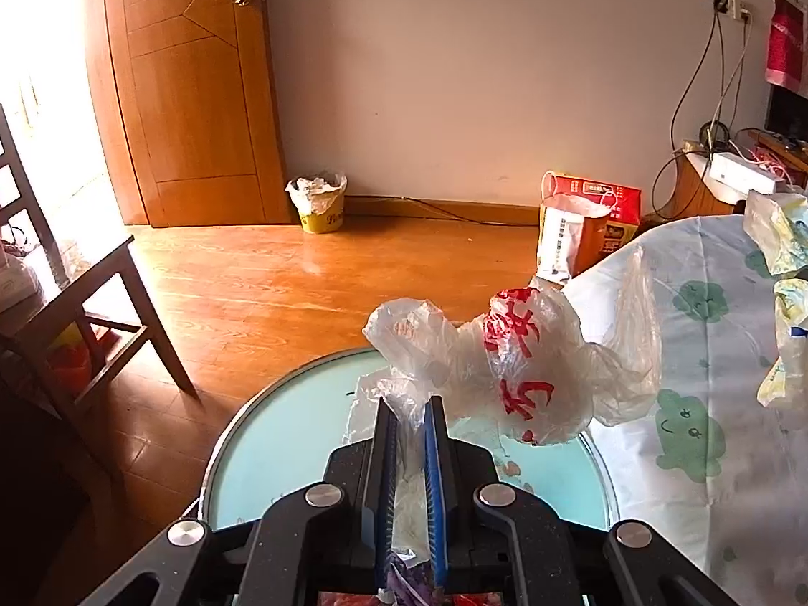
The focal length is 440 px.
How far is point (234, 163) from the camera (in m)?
1.67
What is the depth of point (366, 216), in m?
1.82
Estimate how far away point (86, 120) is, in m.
2.43
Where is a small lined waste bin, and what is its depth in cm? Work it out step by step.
Pixel: (318, 197)
Endpoints: (297, 208), (344, 199)
Size in pixels = sqrt((344 - 297)**2 + (208 - 199)**2) = 48 px
True size ~ 18.9 cm
Depth = focal length * true size / size in pixels = 440 * 18.9 / 48 = 173.2 cm
